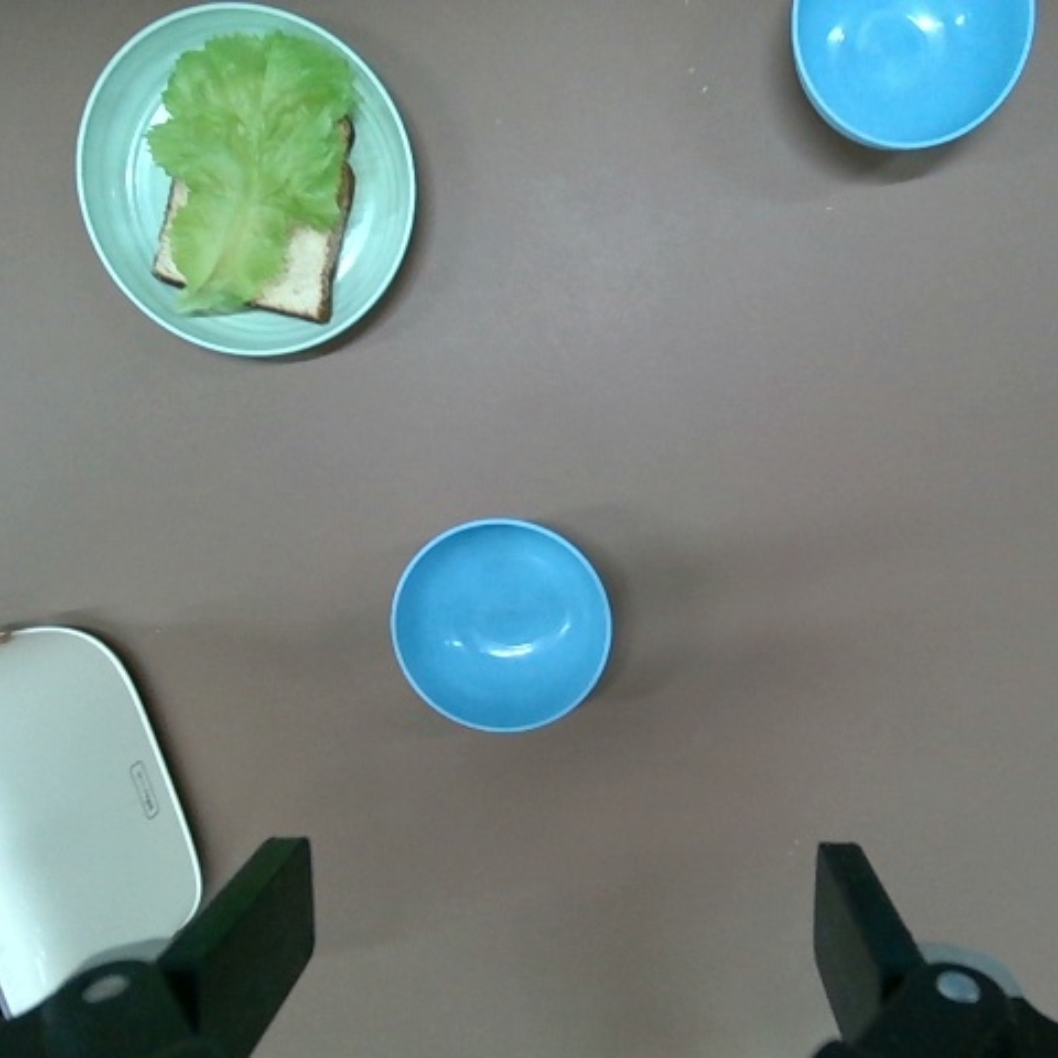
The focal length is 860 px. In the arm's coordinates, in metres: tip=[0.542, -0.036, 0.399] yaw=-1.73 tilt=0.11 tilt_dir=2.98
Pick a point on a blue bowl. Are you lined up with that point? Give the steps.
Blue bowl: pixel (503, 624)
Where the gripper would land: (606, 512)
Offset right in the picture ~ -0.070 m
Offset up in the picture ~ -0.072 m
Picture right, in the arm's axes = (cos(yaw), sin(yaw)) = (cos(-1.73), sin(-1.73)) = (-0.159, -0.987)
Picture up, in the arm's axes = (-sin(yaw), cos(yaw)) = (0.987, -0.159)
Move = offset right * picture right + offset up * picture up = -0.070 * (-0.159, -0.987) + (-0.072) * (0.987, -0.159) = (-0.060, 0.081) m
New position = tip + move = (0.542, -0.036) + (-0.060, 0.081) = (0.482, 0.045) m
Length of the move = sqrt((-0.060)**2 + 0.081**2) = 0.101 m
Lined up (within 0.02 m)? 0.101 >= 0.02, so no
